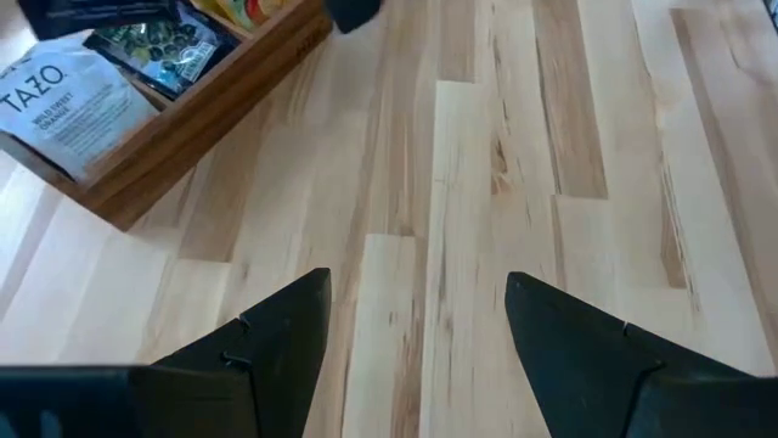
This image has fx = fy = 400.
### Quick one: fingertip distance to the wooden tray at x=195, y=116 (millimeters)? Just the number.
240

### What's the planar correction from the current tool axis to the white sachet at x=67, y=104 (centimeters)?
20.2 to the left and 4.3 up

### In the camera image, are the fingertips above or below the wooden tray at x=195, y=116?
below

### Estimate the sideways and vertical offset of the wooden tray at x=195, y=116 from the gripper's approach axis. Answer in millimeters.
149 to the left and 32 up

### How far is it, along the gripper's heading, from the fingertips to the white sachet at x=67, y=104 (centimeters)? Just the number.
14.3

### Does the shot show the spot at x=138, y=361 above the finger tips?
no

